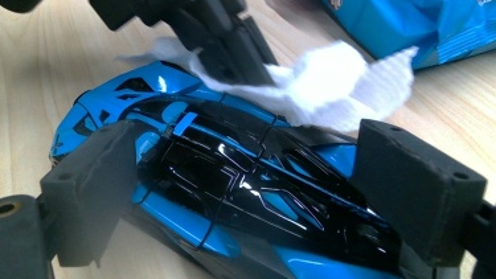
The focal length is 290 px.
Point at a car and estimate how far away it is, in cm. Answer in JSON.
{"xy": [246, 196], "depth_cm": 8.3}
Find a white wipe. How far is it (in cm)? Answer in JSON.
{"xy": [335, 90], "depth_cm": 11.9}
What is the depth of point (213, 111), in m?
0.111
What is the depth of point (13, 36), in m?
0.194
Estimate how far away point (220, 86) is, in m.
0.128
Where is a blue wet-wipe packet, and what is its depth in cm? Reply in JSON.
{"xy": [423, 4], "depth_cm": 15.3}
